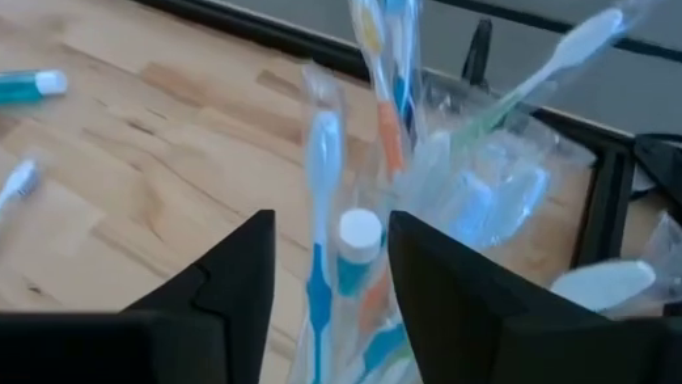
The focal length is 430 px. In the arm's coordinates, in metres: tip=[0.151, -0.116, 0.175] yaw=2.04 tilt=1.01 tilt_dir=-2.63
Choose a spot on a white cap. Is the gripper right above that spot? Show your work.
White cap: at (51, 81)
Going straight down, the gripper lands at: (331, 375)
Gap right in the picture: about -0.260 m
Gap up in the picture: about 0.259 m
Picture right, in the arm's axes = (cos(yaw), sin(yaw)) = (cos(2.04), sin(2.04)) = (-0.452, 0.892)
Picture up, in the arm's axes = (-sin(yaw), cos(yaw)) = (-0.892, -0.452)
Move = gap right * picture right + gap up * picture up = -0.260 * (-0.452, 0.892) + 0.259 * (-0.892, -0.452) = (-0.114, -0.349) m
New position = tip + move = (0.151, -0.116) + (-0.114, -0.349) = (0.037, -0.465) m
Length of the move = sqrt((-0.114)^2 + (-0.349)^2) = 0.367 m
Lined up (within 0.02 m)? 0.367 >= 0.02, so no
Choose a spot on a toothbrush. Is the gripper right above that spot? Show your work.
Toothbrush: at (22, 180)
Going straight down, the gripper lands at: (331, 375)
Gap right in the picture: about -0.248 m
Gap up in the picture: about 0.146 m
Picture right, in the arm's axes = (cos(yaw), sin(yaw)) = (cos(2.04), sin(2.04)) = (-0.452, 0.892)
Picture up, in the arm's axes = (-sin(yaw), cos(yaw)) = (-0.892, -0.452)
Move = gap right * picture right + gap up * picture up = -0.248 * (-0.452, 0.892) + 0.146 * (-0.892, -0.452) = (-0.018, -0.287) m
New position = tip + move = (0.151, -0.116) + (-0.018, -0.287) = (0.133, -0.403) m
Length of the move = sqrt((-0.018)^2 + (-0.287)^2) = 0.288 m
Lined up (within 0.02 m)? 0.288 >= 0.02, so no
